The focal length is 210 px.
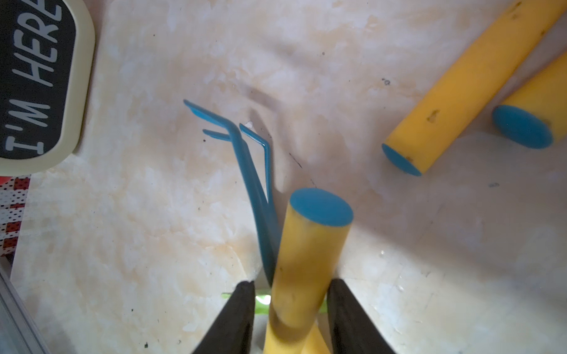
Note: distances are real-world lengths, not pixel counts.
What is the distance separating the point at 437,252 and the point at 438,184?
0.04m

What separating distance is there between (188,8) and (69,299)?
0.36m

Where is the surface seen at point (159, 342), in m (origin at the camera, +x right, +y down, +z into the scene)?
(-0.123, 0.154, 0.211)

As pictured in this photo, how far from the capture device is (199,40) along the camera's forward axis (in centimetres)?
18.6

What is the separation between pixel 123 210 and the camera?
0.23 meters

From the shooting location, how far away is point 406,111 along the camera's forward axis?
0.400 feet

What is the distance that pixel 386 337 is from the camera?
12.7 centimetres

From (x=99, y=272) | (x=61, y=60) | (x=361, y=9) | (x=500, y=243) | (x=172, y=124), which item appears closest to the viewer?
(x=500, y=243)

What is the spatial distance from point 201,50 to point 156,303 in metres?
0.23

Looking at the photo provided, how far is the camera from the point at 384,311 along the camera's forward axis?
0.13 metres

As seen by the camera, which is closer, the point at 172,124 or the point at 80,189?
the point at 172,124

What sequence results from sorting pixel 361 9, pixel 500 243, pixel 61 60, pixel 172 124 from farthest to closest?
pixel 61 60 > pixel 172 124 > pixel 361 9 > pixel 500 243

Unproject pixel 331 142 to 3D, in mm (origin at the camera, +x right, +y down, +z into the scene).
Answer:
(33, -22, 140)

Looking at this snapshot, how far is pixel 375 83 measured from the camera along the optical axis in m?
0.13

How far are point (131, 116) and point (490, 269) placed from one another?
1.027 ft

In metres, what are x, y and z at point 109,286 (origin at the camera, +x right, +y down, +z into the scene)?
(-0.200, 0.117, 0.245)

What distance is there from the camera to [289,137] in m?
0.15

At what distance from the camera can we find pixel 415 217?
0.12 meters

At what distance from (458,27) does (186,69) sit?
201 millimetres

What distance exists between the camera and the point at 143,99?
21.8 centimetres

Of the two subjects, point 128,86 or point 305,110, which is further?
point 128,86

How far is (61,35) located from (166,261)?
9.45 inches

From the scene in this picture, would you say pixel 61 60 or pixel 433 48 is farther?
pixel 61 60
